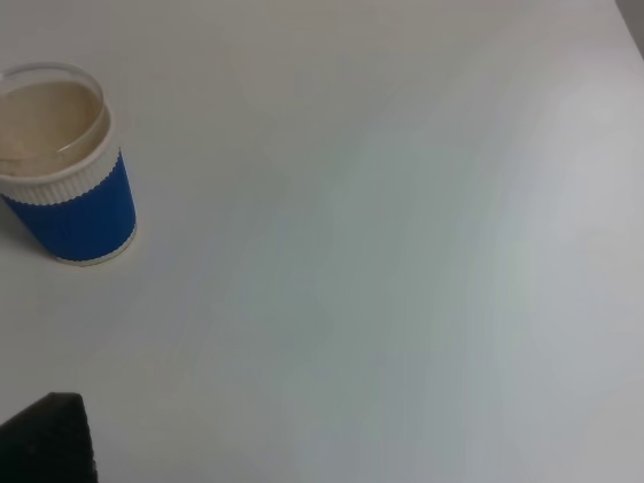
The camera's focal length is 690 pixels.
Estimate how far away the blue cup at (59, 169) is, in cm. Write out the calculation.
True span ≈ 11.4 cm
Edge pixels: (36, 65), (81, 264)
Span in the image = √((81 − 36)² + (264 − 65)²) = 204 px
Depth = focal length × true span ÷ span in the image = 690 × 11.4 ÷ 204 = 38.6 cm
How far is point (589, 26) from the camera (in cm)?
58.3
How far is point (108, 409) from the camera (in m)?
0.358
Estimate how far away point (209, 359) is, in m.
0.377
